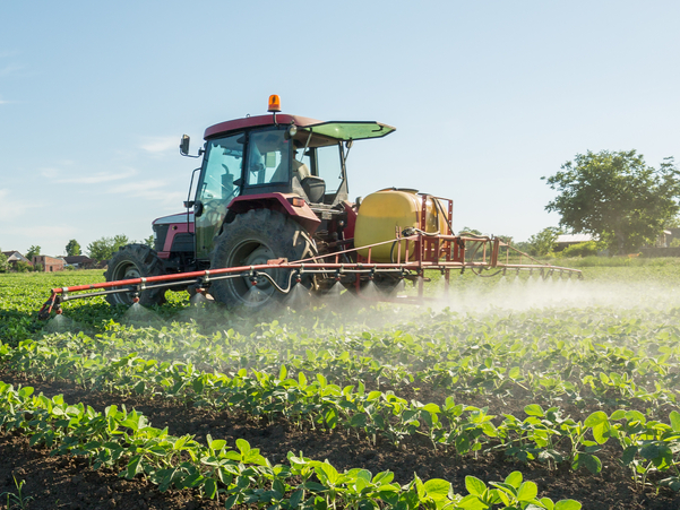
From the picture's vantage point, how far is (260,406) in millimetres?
3489

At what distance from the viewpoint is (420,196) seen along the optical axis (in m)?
7.66

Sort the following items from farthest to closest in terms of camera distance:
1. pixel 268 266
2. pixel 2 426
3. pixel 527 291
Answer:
pixel 527 291, pixel 268 266, pixel 2 426

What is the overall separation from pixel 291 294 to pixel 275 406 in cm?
313

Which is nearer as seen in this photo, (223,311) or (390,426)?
(390,426)

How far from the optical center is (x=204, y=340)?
17.2 ft

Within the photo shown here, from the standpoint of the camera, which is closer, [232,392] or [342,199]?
[232,392]

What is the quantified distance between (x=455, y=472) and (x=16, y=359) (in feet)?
13.1

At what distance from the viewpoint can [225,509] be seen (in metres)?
2.44

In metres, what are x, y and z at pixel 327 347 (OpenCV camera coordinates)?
(-0.10, 0.74, 4.93)

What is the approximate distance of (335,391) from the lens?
10.5 feet

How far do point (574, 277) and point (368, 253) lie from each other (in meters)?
4.69

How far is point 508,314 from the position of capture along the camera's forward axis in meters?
6.87

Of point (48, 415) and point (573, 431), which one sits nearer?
point (573, 431)

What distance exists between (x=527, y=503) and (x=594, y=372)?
7.60 ft

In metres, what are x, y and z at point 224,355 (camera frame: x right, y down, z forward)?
(-0.87, 0.76, 4.67)

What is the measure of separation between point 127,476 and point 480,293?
23.6 feet

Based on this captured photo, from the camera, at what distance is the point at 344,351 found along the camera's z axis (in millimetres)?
4699

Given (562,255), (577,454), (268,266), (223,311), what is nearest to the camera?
(577,454)

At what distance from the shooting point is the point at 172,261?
9045 mm

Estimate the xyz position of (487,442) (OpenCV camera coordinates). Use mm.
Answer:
(768, 979, 3200)

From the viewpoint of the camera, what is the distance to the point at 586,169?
3612 cm

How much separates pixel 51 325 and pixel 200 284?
53.4 inches
